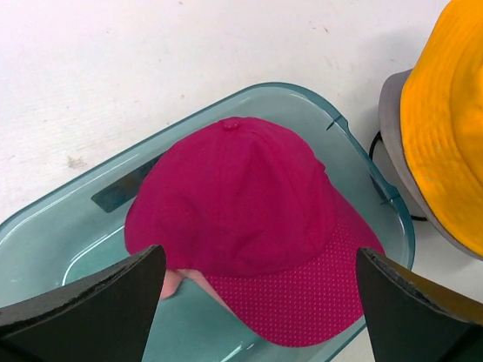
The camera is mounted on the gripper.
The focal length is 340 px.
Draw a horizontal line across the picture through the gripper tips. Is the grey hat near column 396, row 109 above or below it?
above
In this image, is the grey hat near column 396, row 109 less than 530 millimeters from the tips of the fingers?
yes
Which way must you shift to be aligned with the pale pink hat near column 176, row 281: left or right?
left
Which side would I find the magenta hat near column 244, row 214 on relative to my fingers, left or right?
left
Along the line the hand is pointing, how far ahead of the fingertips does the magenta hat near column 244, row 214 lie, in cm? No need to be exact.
9 centimeters
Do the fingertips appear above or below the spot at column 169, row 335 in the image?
above
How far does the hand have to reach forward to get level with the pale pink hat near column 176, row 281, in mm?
77 millimeters
